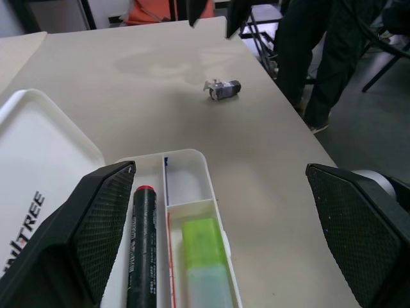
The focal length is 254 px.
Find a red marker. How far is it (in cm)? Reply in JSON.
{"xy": [145, 250], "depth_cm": 18.1}
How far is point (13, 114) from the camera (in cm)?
14.3
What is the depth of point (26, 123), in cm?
15.2
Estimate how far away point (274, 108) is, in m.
0.32
